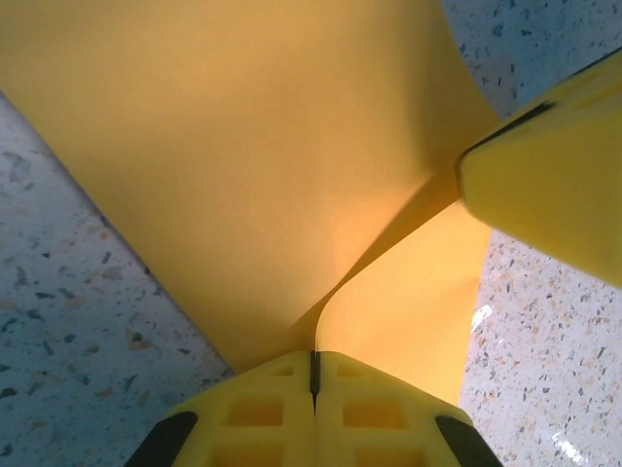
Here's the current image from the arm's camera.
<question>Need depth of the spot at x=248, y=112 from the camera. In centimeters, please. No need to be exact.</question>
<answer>8 centimeters</answer>
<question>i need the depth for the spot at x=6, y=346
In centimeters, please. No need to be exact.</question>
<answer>7 centimeters</answer>
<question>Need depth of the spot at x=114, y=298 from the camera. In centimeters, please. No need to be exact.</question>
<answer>7 centimeters</answer>
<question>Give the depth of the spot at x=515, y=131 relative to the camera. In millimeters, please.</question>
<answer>78 millimeters</answer>
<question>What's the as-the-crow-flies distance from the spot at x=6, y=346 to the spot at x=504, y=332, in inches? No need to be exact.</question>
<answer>5 inches</answer>
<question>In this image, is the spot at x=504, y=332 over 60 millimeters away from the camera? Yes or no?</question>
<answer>Yes</answer>
